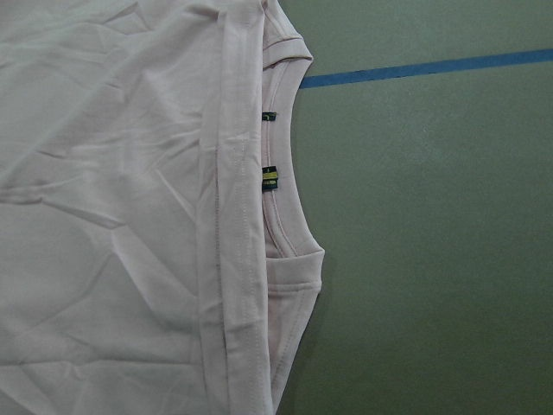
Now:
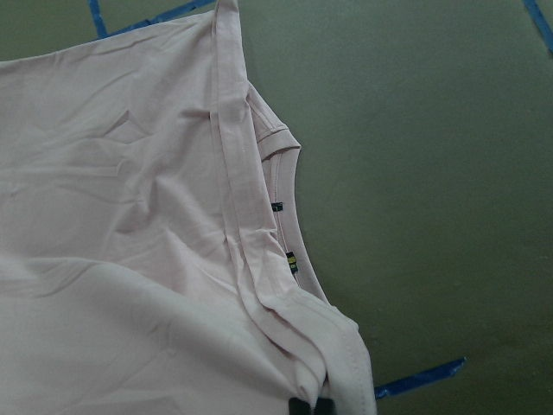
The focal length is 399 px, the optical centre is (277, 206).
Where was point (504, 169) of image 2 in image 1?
out of view
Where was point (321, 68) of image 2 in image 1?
[360, 222]
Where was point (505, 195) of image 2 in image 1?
out of view
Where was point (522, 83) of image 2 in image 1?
out of view
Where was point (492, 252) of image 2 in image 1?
out of view
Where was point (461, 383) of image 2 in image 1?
out of view
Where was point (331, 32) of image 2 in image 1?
[388, 175]
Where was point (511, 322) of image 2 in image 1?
out of view
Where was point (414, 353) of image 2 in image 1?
out of view
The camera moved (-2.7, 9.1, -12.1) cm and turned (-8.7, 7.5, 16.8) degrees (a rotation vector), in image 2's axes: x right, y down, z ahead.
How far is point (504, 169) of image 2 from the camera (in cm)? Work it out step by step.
Match in image 1: out of view, so can't triangulate
Depth ≈ 34.2 cm
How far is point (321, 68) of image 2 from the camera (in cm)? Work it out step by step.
Match in image 1: (360, 222)
Lens distortion: small
Corrected for the turn = (360, 222) rotated by (8.7, -7.5, -16.8) degrees = (300, 145)
Shift in y = 145 − 68 = 77 px
Pixels from centre = 145 − 206 = -61 px
Depth = (focal length × move down − pixels from centre × move ahead) ÷ shift = (399 × 9.1 − (-61) × (-12.1)) ÷ 77 = (3630.9 − 738.1) ÷ 77 = 2892.8 ÷ 77 = 37.6 cm
